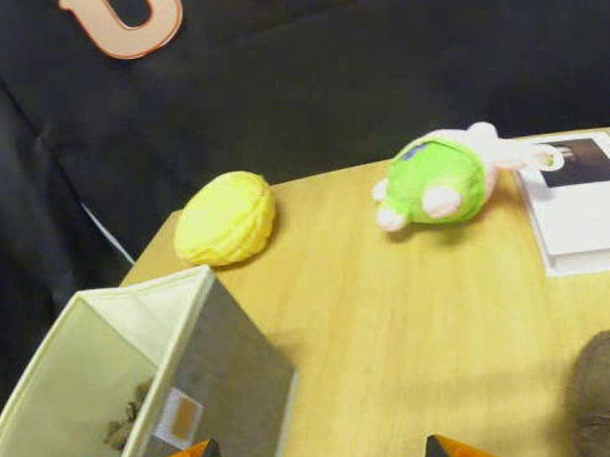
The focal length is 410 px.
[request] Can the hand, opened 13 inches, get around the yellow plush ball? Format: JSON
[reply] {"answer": true}
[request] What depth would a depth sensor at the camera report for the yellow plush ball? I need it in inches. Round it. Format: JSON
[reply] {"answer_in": 22}
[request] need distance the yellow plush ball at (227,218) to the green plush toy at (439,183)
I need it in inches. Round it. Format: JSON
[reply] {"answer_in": 12}
